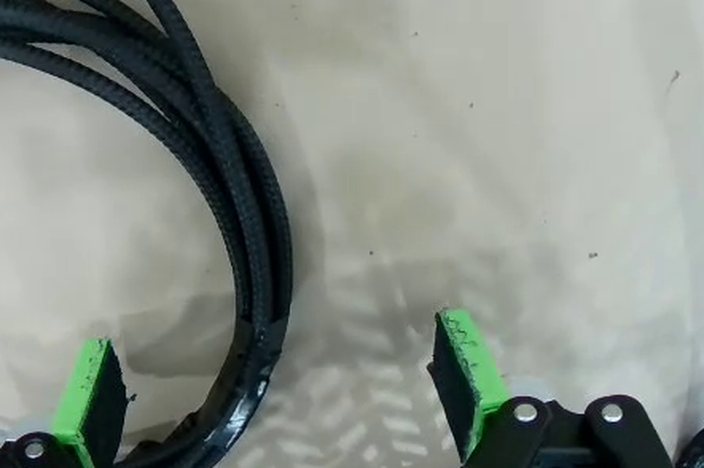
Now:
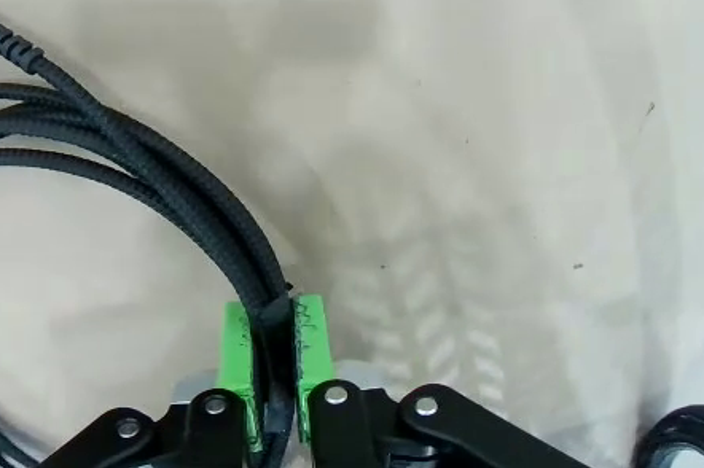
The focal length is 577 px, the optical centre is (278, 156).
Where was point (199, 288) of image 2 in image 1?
[158, 273]
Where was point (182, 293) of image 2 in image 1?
[138, 278]
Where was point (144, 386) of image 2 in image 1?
hidden
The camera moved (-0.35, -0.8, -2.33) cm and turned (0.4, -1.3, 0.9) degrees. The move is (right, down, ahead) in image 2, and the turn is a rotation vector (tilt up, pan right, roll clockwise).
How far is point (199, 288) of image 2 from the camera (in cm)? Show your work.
In image 1: (158, 273)
Lens distortion: small
With the camera's turn undone = (158, 273) rotated by (-0.4, 1.3, -0.9) degrees = (173, 278)
Shift in x = 173 - 199 = -26 px
Pixels from centre = 173 - 278 = -105 px
Depth = (focal length * move right - pixels from centre * move ahead) / shift = (577 * (-0.35) - (-105) * (-2.33)) / (-26) = (-201.95 - 244.65) / (-26) = -446.6 / (-26) = 17.2 cm
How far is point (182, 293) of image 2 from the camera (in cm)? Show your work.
In image 1: (138, 278)
Lens distortion: small
With the camera's turn undone = (138, 278) rotated by (-0.4, 1.3, -0.9) degrees = (154, 284)
Shift in x = 154 - 182 = -28 px
Pixels from centre = 154 - 278 = -124 px
Depth = (focal length * move right - pixels from centre * move ahead) / shift = (577 * (-0.35) - (-124) * (-2.33)) / (-28) = (-201.95 - 288.92) / (-28) = -490.87 / (-28) = 17.5 cm
